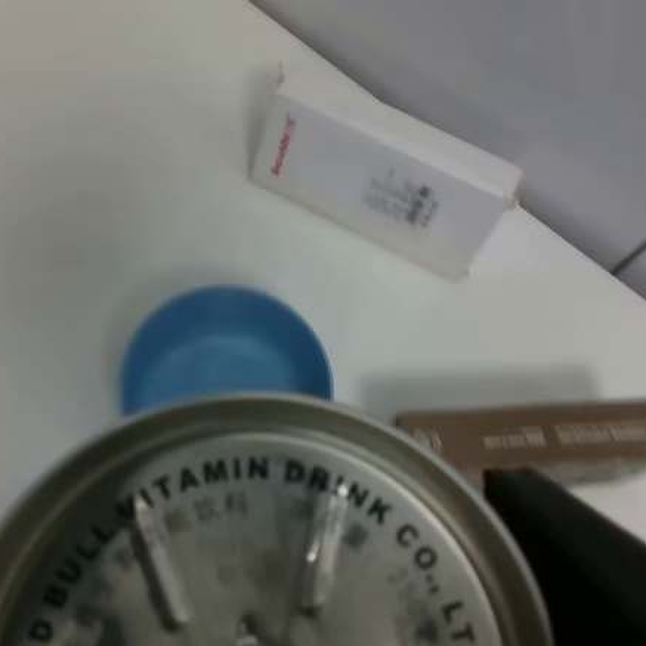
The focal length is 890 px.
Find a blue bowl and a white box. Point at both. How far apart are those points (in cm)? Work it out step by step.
Blue bowl: pixel (218, 339), depth ≈ 53.0 cm
White box: pixel (379, 170), depth ≈ 54.2 cm
Offset across the image ≈ 14.1 cm
Depth offset = 54.2 - 53.0 = 1.2 cm
Distance = sqrt(offset across the image^2 + depth offset^2) = sqrt(14.1^2 + 1.2^2) = 14.2 cm
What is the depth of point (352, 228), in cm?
59.0
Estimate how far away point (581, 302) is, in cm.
58.6
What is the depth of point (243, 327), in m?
0.53
